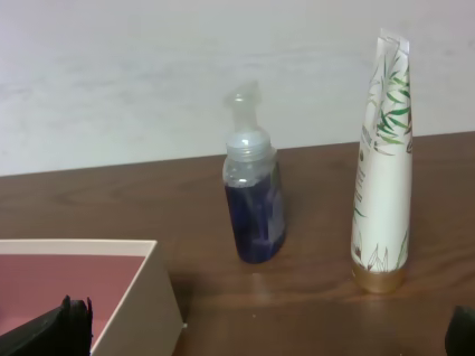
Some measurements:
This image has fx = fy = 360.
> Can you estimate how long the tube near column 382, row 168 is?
8.2in
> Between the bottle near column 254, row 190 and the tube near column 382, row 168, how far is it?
4.7in
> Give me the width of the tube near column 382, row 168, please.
1.6in
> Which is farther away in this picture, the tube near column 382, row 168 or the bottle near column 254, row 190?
The bottle
